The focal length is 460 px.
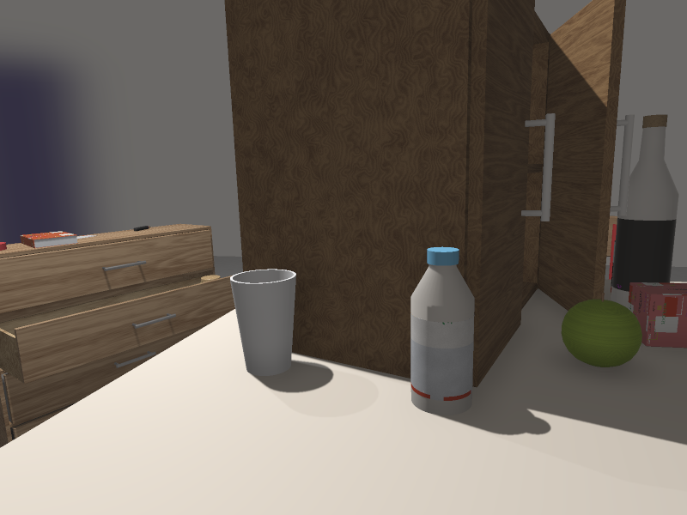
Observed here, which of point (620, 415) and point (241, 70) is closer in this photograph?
point (620, 415)

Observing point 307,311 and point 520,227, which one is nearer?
point 307,311

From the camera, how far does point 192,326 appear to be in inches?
65.13

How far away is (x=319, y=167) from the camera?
21.30 inches

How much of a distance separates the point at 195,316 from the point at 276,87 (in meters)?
1.263

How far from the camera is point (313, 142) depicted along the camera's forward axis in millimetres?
539

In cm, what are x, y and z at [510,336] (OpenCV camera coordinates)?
(22.6, 10.7, 62.8)

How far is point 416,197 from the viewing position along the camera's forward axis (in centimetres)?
48.5

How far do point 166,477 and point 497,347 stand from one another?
388 mm

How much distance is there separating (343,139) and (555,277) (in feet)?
1.605

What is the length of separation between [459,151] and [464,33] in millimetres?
108

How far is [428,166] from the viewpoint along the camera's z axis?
472mm

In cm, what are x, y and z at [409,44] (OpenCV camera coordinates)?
(6.5, -21.2, 46.2)

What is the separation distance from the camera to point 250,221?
61.2 cm

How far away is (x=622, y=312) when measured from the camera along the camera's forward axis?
0.517 meters

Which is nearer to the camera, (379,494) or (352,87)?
(379,494)

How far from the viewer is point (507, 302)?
59.7cm

